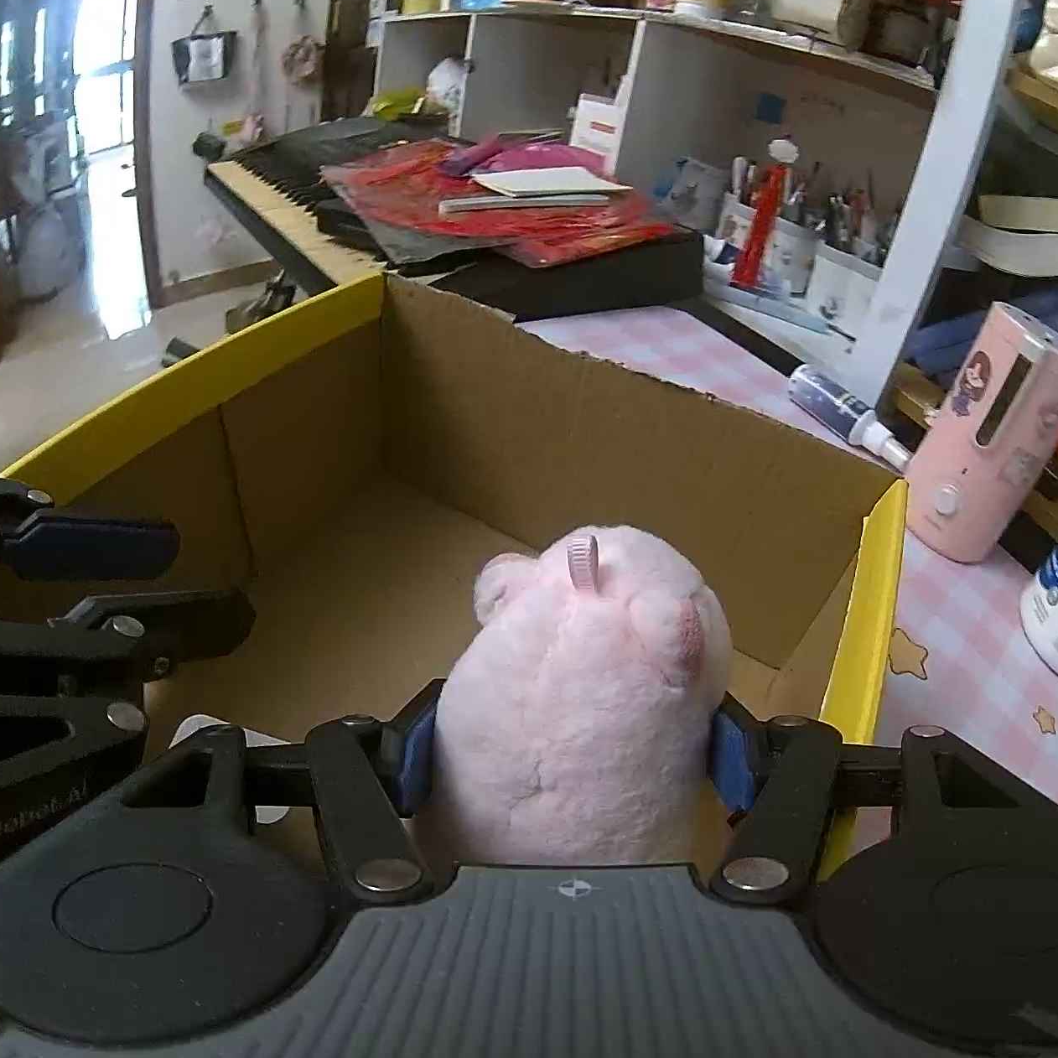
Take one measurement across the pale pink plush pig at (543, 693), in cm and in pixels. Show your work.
Physical size: about 5.0 cm
Edges: (446, 680), (710, 717)
Size in the image = sqrt((710 - 446)^2 + (717 - 680)^2) = 267 px
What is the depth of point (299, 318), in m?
0.225
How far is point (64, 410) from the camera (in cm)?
149.0
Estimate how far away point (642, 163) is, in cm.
67.9
